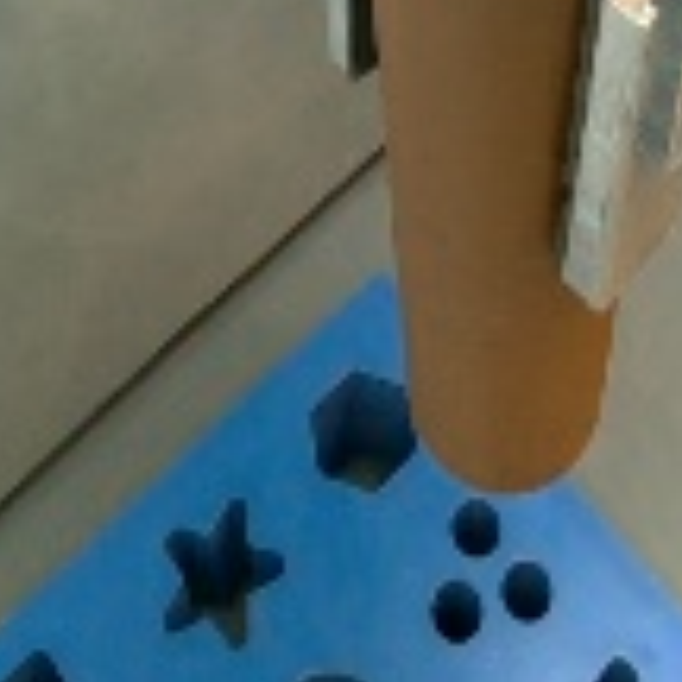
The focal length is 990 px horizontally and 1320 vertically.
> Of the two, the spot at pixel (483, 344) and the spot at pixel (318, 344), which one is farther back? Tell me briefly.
The spot at pixel (318, 344).
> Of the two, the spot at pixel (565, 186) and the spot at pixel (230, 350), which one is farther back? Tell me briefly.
The spot at pixel (230, 350).
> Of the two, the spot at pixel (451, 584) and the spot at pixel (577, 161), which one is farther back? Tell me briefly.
The spot at pixel (451, 584).
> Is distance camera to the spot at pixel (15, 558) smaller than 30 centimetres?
no
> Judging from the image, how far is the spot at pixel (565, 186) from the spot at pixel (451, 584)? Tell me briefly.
24.1 centimetres
